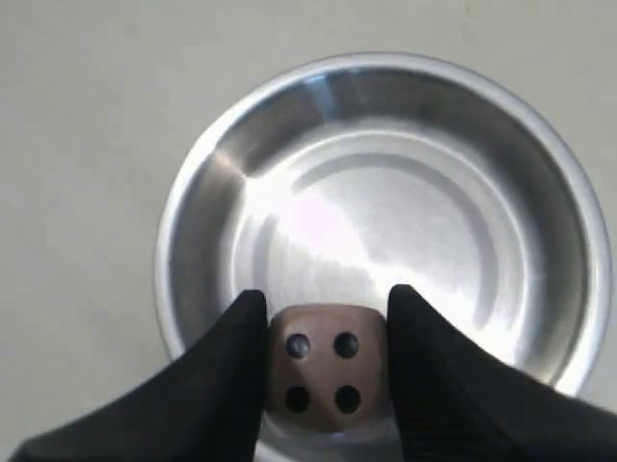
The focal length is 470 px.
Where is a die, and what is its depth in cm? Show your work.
Location: (329, 355)
Endpoints: (269, 368), (387, 368)
Size in pixels = 387 - 269 = 118 px
Actual size ≈ 2.7 cm
Depth = focal length × actual size / size in pixels = 470 × 2.7 / 118 = 10.8 cm
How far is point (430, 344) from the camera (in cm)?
8.6
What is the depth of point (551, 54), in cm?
23.5
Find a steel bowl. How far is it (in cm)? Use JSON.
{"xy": [364, 173], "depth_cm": 23.9}
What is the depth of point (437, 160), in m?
0.231
